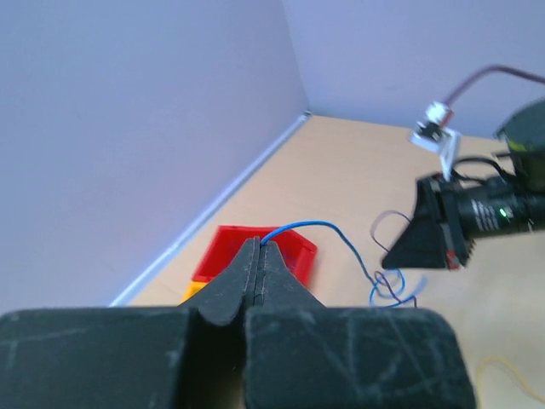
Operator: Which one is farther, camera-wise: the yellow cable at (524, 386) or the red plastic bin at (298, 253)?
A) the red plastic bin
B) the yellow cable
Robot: A)
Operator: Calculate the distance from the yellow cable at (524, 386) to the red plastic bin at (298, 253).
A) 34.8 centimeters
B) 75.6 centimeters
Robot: A)
